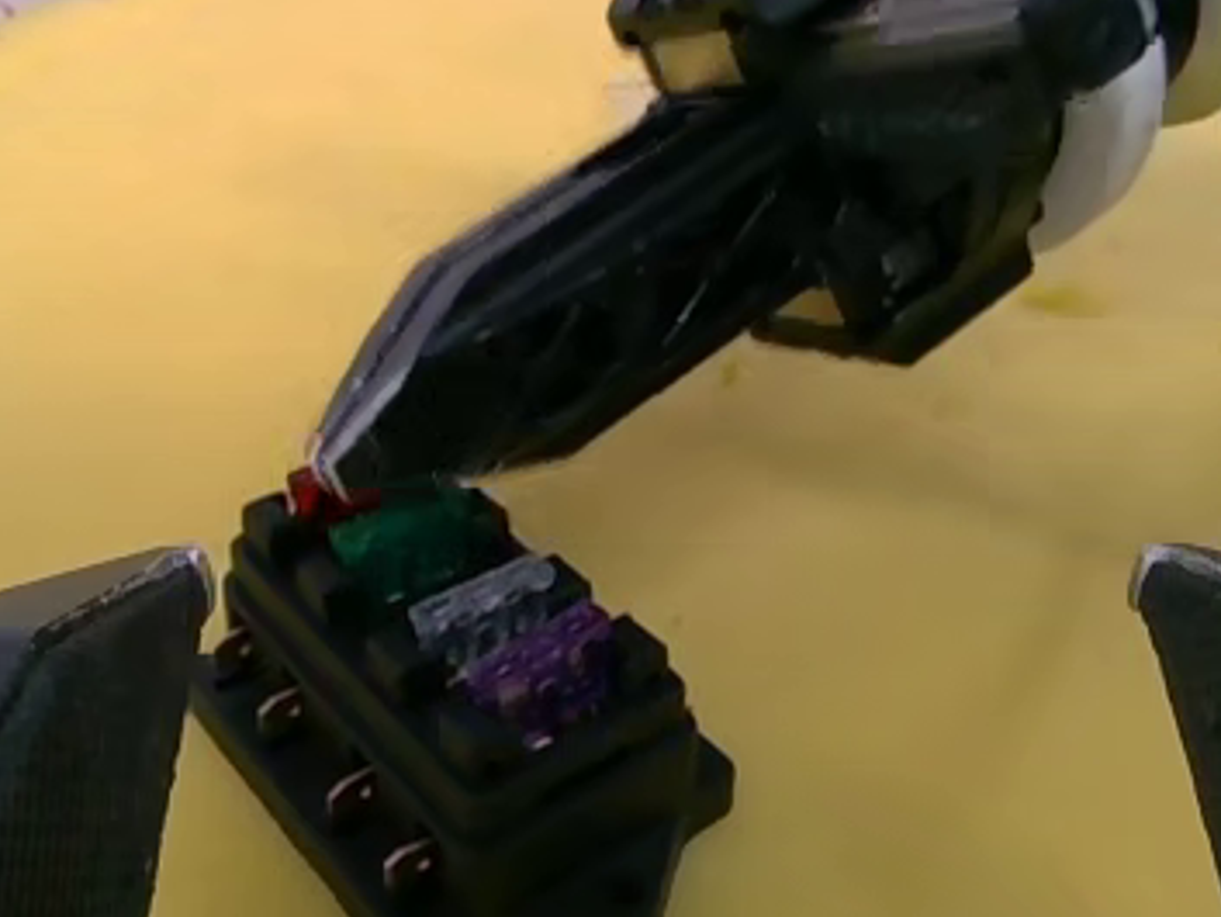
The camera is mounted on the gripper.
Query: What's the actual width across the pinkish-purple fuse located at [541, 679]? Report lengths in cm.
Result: Roughly 1.6 centimeters
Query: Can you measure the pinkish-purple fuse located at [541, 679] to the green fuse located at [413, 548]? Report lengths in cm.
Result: Roughly 3.0 centimeters
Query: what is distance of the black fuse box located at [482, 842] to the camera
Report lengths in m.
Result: Roughly 0.158 meters
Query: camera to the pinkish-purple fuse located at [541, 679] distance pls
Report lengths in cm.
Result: Roughly 16.0 centimeters
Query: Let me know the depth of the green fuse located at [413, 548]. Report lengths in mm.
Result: Roughly 181 millimeters
